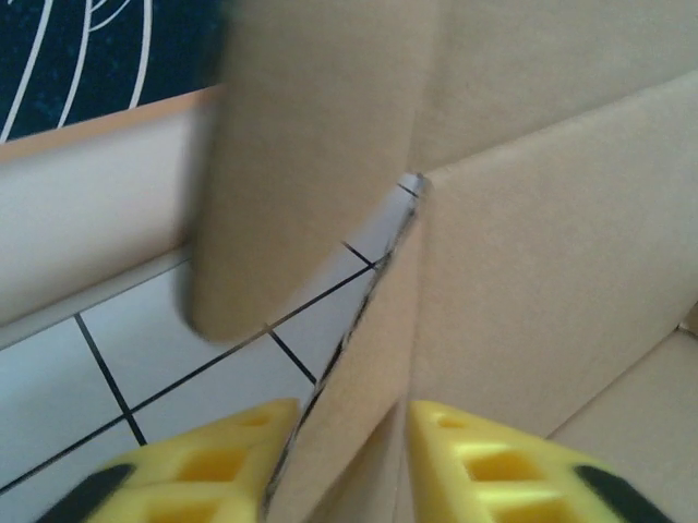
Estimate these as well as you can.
In three-dimensional space, how far apart are pixel (50, 220) and pixel (572, 498) (cm)? Write numbers in words.

Thirty-five centimetres.

What's the camera depth reading for pixel (572, 498) (cm)? Write numbers in words.

Six centimetres.

Which has more distance from the camera: pixel (106, 243) or pixel (152, 53)?

Pixel (106, 243).

nearer the camera? pixel (50, 220) or pixel (653, 471)

Pixel (653, 471).

